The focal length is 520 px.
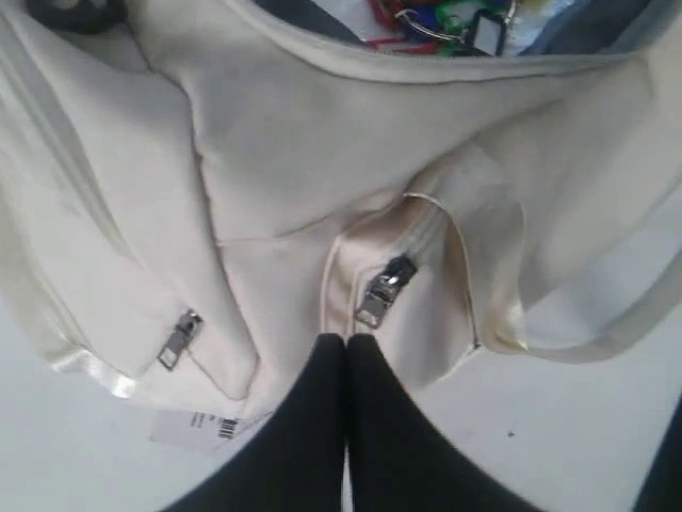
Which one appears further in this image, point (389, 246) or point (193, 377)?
point (193, 377)

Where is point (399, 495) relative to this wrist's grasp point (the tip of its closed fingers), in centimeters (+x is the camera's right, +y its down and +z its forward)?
(0.5, -0.1, -5.8)

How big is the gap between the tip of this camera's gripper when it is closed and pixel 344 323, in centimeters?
8.9

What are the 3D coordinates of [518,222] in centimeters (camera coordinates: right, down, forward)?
(7.7, -0.4, 22.6)

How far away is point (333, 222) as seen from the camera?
0.564 ft

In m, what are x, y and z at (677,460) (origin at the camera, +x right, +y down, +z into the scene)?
(0.189, 0.127, 0.295)

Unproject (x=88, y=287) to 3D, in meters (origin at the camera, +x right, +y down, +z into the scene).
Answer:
(-0.130, 0.029, 0.274)

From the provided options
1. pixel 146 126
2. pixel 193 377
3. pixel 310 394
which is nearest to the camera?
pixel 310 394

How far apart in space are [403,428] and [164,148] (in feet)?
0.351

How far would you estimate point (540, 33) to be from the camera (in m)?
0.258

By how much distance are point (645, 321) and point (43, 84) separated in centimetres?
33.4

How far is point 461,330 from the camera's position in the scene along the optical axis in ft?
0.866

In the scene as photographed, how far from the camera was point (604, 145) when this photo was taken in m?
0.288

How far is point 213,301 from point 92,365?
5.89 inches

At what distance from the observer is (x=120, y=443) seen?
0.990 ft

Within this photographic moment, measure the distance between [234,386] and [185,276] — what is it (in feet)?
0.272

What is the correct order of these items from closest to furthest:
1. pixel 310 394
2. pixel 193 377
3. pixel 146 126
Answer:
pixel 310 394 → pixel 146 126 → pixel 193 377

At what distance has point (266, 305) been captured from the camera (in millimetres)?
183

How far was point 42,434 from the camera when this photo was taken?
30.3cm

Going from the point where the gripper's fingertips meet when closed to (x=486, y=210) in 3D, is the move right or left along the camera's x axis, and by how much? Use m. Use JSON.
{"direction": "right", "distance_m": 0.057}

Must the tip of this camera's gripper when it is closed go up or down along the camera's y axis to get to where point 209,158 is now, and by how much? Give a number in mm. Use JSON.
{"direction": "up", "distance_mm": 53}

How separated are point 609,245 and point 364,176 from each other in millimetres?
209

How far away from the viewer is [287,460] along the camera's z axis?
70 mm

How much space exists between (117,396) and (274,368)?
0.149 metres

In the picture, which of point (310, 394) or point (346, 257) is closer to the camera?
point (310, 394)

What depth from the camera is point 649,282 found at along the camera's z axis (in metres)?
0.333
